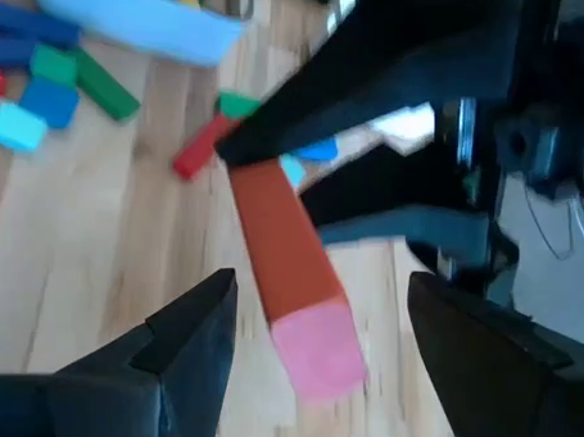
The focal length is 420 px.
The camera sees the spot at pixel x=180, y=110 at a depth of 415 millimetres.
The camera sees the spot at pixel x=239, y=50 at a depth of 477 millimetres.
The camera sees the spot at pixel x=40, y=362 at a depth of 296 millimetres.
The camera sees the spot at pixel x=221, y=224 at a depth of 400 millimetres.
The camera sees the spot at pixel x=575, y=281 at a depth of 2156 millimetres.
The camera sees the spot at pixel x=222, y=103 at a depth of 427 millimetres.
